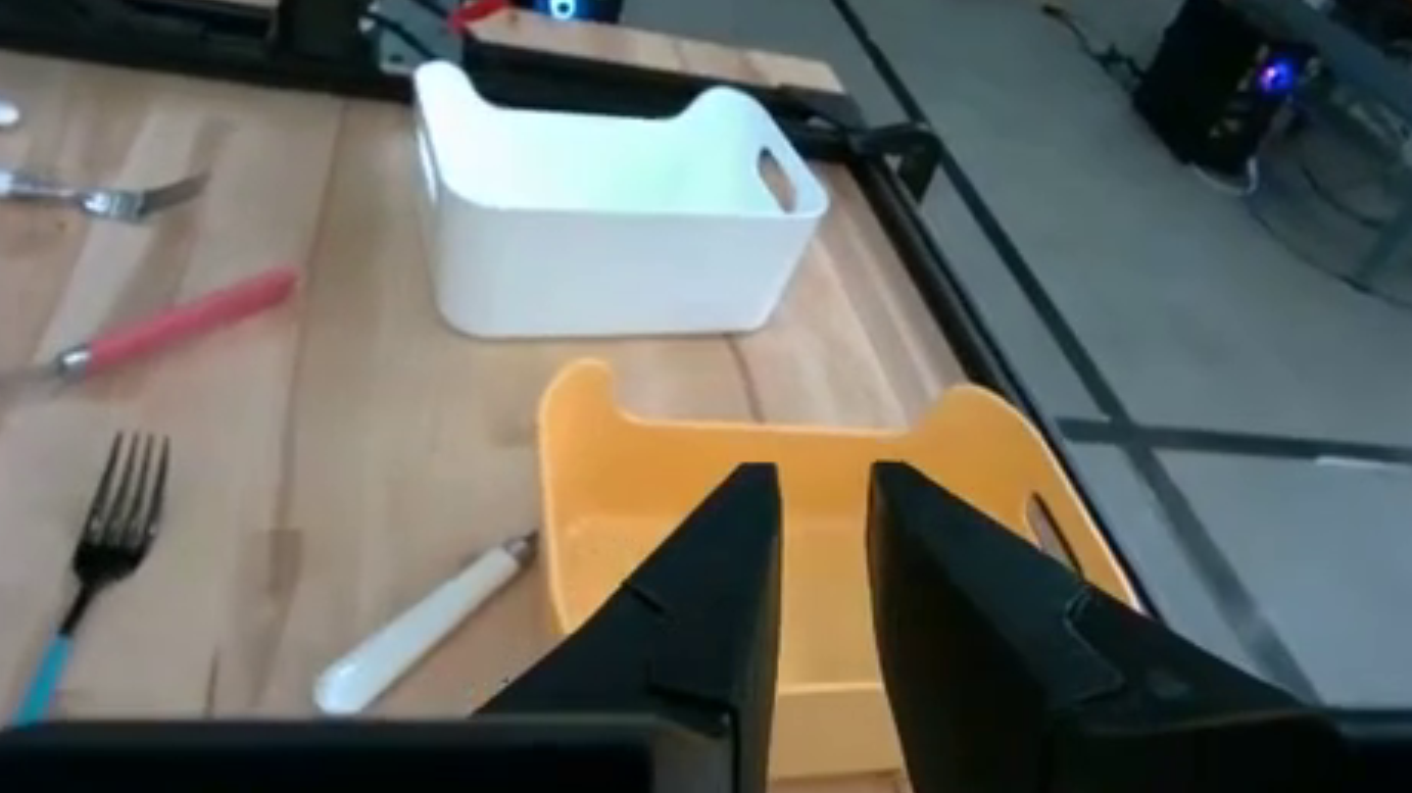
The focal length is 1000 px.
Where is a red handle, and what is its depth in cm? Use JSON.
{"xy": [258, 292], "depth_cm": 45.1}
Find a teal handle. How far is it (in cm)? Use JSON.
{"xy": [56, 656], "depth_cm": 30.8}
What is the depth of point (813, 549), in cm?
42.8
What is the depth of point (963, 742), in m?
0.08
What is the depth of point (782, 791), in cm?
34.1
